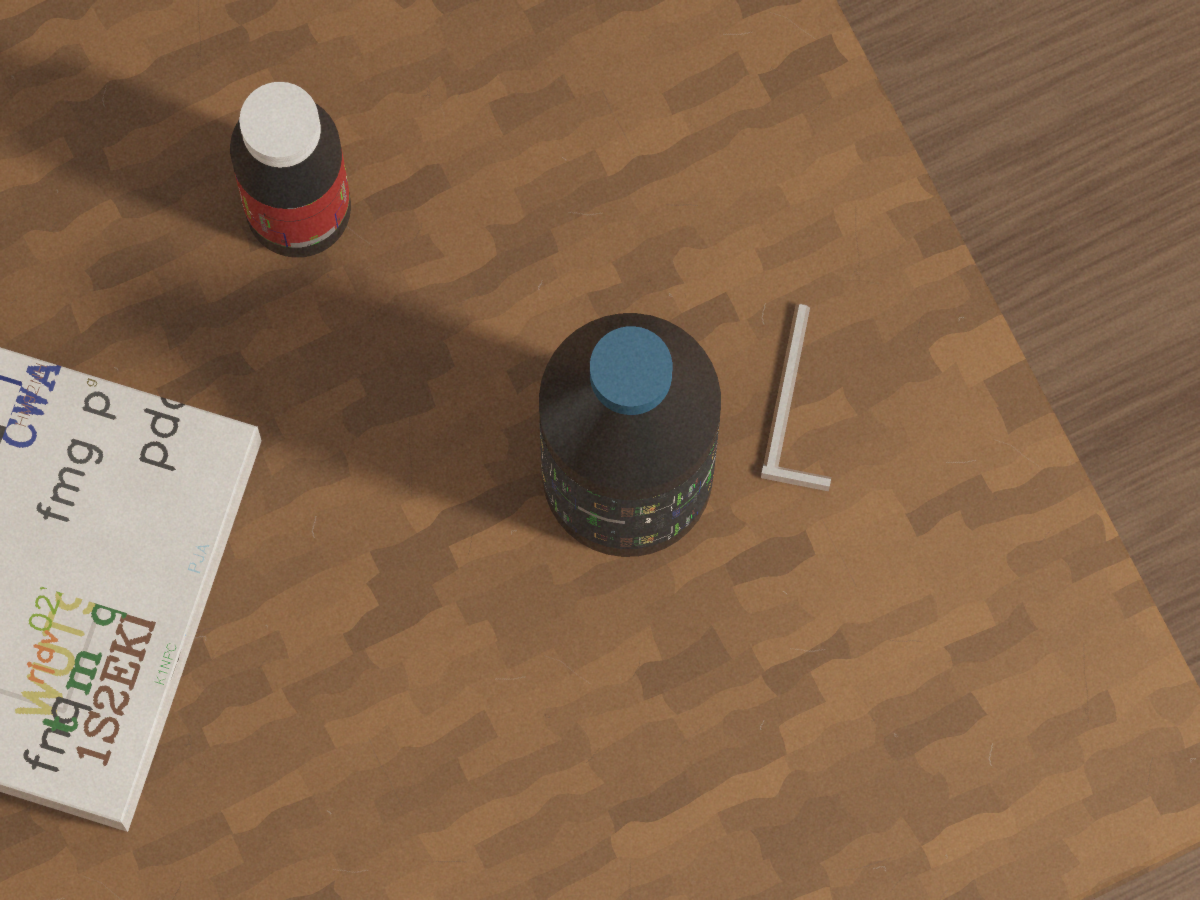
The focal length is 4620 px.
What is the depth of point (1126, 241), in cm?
284.7
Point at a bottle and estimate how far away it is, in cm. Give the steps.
Position in the image: (290, 171)
Edges: (236, 180), (343, 158)
Apparent span = sqrt((343 - 236)**2 + (180 - 158)**2) = 109 px
Real span ~ 4.2 cm
Distance = focal length * real span / apparent span = 4620 * 4.2 / 109 = 178.0 cm
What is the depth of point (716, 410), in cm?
172.3
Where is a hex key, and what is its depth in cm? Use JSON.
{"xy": [784, 410], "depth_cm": 184.3}
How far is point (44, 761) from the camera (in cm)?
178.9
